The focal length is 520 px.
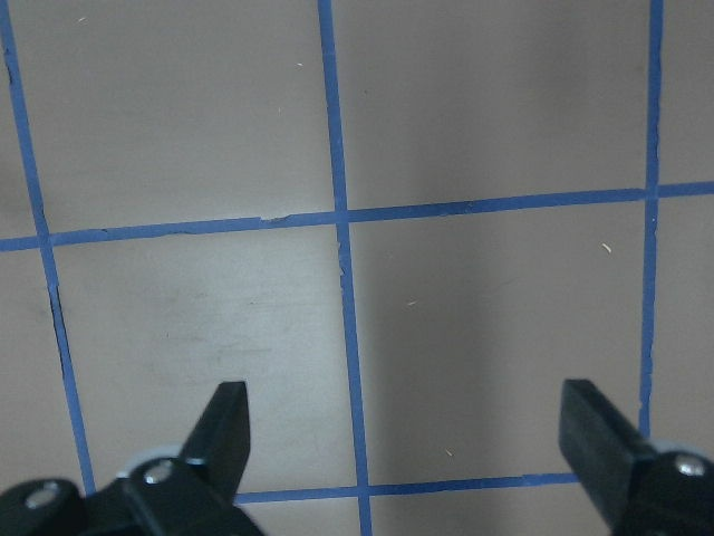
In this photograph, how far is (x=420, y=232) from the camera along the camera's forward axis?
409 mm

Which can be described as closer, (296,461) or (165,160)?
(165,160)

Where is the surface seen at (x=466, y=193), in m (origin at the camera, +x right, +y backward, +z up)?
(0.078, -0.403, 0.056)

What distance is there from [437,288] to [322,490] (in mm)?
203

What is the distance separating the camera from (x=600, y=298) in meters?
0.416

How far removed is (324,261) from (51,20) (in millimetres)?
269

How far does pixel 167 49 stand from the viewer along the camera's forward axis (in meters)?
0.387

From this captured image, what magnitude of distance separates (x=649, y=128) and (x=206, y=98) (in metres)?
0.334

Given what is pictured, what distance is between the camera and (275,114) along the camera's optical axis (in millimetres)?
394

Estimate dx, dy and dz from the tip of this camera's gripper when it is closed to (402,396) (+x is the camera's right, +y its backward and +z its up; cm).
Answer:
(1.9, -27.6, -7.0)

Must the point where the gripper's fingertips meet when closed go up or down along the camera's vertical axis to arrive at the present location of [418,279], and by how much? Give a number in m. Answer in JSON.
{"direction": "up", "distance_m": 0.028}

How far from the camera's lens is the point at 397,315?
42.2 centimetres

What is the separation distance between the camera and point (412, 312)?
0.421 m

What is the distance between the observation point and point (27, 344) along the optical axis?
43.2 cm

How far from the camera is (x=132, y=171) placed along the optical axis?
0.404 meters

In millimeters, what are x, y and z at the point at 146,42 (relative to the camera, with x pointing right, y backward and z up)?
(-163, -386, 166)

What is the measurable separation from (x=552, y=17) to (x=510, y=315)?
0.739 ft

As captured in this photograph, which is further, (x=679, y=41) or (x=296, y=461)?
(x=296, y=461)

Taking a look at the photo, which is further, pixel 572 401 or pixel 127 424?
pixel 127 424

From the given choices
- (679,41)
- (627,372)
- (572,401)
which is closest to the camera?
(572,401)

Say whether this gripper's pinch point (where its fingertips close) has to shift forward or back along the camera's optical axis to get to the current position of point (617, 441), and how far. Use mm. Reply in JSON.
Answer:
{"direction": "back", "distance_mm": 49}

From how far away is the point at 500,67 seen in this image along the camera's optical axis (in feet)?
1.264

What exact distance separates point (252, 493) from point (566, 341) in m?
0.297

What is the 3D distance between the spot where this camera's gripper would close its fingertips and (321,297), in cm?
26.6

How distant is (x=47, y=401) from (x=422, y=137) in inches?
15.00

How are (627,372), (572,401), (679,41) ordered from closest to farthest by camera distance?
(572,401) → (679,41) → (627,372)

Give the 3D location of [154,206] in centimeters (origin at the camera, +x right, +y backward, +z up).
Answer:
(-16.6, -40.9, 4.7)
